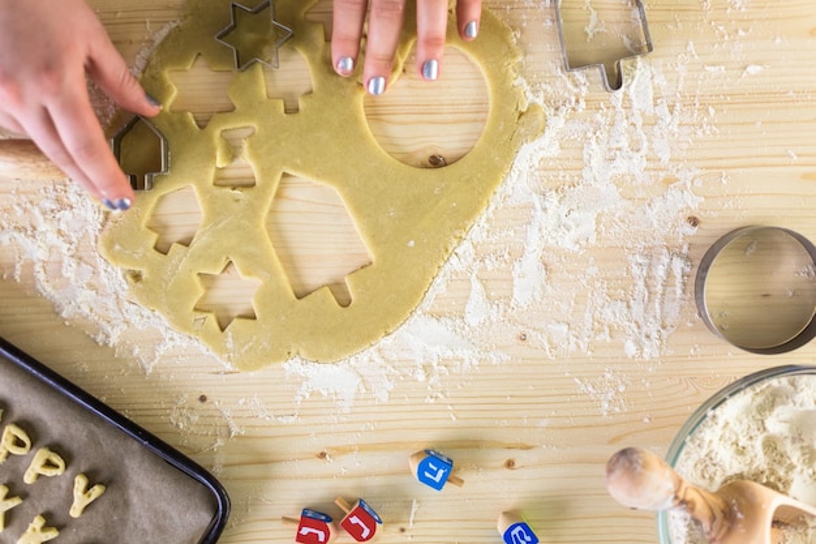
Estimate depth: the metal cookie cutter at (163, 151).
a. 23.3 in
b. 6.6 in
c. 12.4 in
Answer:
a
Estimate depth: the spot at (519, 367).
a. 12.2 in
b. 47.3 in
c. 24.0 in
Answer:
c
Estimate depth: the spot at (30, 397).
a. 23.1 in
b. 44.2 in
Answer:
a
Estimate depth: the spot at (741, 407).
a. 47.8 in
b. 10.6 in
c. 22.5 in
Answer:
c
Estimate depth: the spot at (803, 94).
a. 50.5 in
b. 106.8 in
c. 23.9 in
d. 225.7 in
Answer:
c
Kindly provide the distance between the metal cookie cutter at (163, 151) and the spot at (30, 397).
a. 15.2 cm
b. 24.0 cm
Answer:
a
